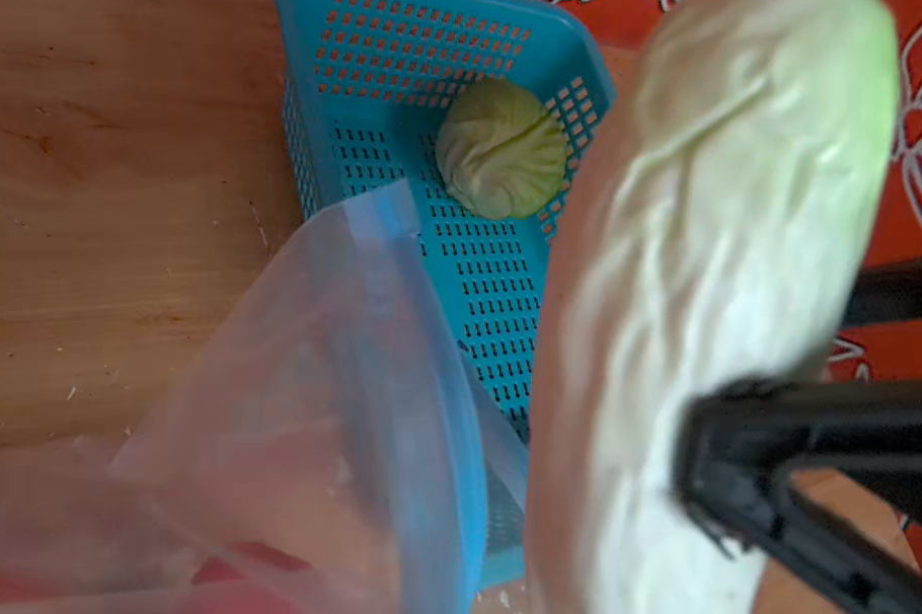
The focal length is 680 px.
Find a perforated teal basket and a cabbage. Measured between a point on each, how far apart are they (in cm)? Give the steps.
Perforated teal basket: at (397, 34), depth ≈ 48.5 cm
Cabbage: at (498, 145), depth ≈ 47.8 cm
Difference across the image ≈ 10.3 cm
Depth difference = 48.5 - 47.8 = 0.7 cm
Distance = √(difference across the image² + depth difference²) = √(10.3² + 0.7²) = 10.3 cm
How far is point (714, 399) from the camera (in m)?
0.103
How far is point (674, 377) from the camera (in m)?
0.103
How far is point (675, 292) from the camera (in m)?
0.102
